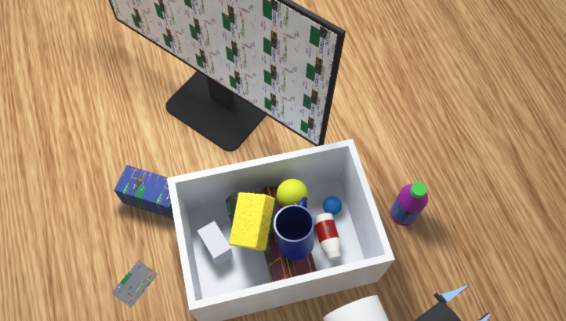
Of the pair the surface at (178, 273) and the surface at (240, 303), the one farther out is the surface at (178, 273).
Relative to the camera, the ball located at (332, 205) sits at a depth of 1.126m.
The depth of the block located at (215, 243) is 1.061m.
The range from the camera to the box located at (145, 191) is 1.100m.
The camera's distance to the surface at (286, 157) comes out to 1.035m.
